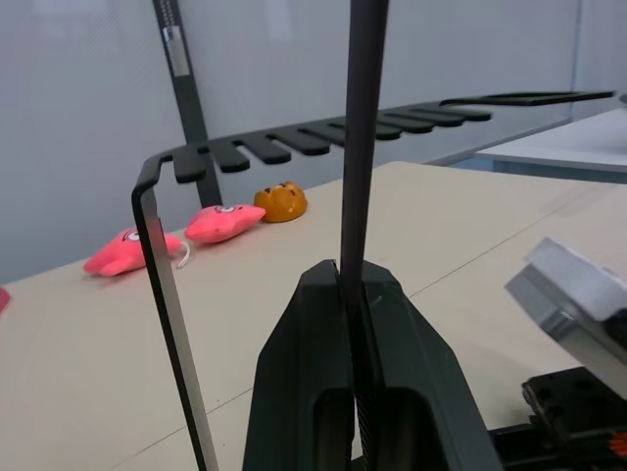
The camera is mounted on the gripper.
The camera sees the spot at pixel (x=212, y=87) at a depth of 29in.
The distance between the lens and the spot at pixel (x=187, y=236) is 20in.
The depth of the thin dark strap near (x=360, y=137) is 2in.
The estimated depth of the spot at pixel (x=114, y=275) from the camera is 19in.
